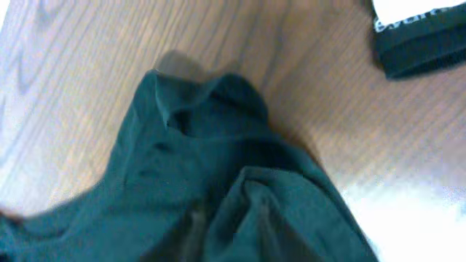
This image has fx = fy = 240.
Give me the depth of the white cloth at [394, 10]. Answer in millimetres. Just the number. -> 123
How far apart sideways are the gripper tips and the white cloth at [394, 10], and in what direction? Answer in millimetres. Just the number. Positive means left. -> -85
